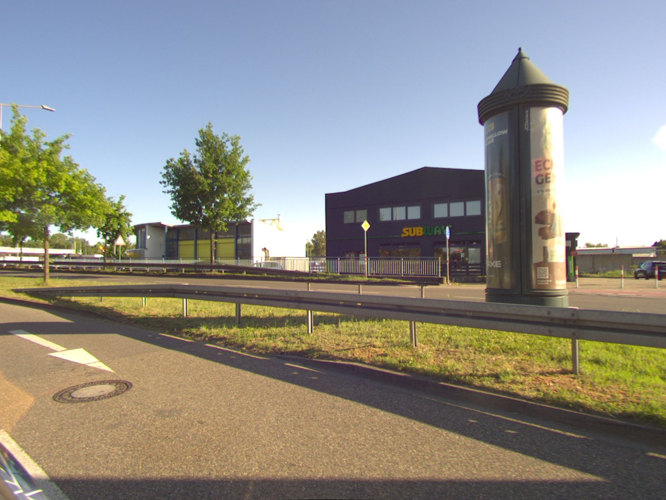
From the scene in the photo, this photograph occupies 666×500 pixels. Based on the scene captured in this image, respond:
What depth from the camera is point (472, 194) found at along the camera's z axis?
30235mm

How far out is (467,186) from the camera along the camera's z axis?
30.4 meters

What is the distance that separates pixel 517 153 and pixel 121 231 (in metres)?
33.2

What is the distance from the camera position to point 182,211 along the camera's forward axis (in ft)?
94.3

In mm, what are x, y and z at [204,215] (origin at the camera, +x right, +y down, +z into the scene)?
(-9258, -2446, 29907)

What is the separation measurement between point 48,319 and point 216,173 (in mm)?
19509

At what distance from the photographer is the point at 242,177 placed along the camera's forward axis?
2899cm

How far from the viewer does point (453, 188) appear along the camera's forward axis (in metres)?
30.9

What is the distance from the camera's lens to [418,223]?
32.1 meters

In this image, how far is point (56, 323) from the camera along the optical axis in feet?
30.9

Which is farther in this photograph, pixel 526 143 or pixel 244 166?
pixel 244 166

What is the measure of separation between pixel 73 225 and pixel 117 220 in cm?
1513

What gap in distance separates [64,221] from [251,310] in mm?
13382

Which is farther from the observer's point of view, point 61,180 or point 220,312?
point 61,180

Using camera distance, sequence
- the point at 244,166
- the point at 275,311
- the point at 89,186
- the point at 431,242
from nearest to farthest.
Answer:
the point at 275,311, the point at 89,186, the point at 244,166, the point at 431,242

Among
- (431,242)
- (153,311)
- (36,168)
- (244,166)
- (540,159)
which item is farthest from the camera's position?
(431,242)

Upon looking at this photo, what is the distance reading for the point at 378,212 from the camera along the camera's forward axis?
3382cm

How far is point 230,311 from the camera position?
982 centimetres

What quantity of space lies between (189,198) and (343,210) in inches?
515

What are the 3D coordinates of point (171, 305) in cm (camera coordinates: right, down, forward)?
(-467, 155, 1202)

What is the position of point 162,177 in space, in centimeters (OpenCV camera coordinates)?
(-1140, -468, 2763)

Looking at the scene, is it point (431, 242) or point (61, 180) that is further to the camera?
point (431, 242)

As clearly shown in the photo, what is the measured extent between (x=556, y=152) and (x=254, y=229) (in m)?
39.7
